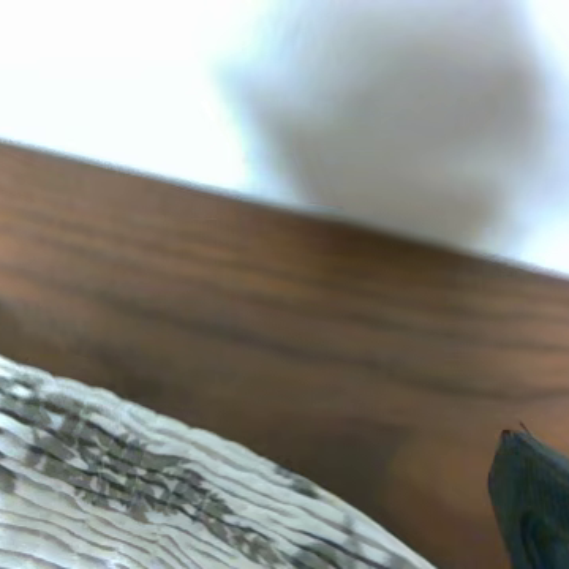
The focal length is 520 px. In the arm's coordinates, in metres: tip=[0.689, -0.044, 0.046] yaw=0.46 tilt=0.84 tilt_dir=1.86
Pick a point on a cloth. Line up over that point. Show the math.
Cloth: at (52, 459)
Where the gripper would land: (206, 478)
Gap right in the image ≈ -0.039 m
Gap up in the image ≈ 0.004 m
Image right, in the arm's axes = (cos(yaw), sin(yaw)) = (cos(0.46), sin(0.46)) = (0.896, 0.444)
Image up, in the arm's axes = (-sin(yaw), cos(yaw)) = (-0.444, 0.896)
Move = gap right × image right + gap up × image up = -0.039 × (0.896, 0.444) + 0.004 × (-0.444, 0.896) = (-0.037, -0.014) m
Goal = tip + move = (0.689, -0.044) + (-0.037, -0.014) = (0.652, -0.058) m
Distance to move = √((-0.037)² + (-0.014)²) = 0.040 m
Lined up to begin with (within 0.02 m)? 0.040 ≥ 0.02, so no
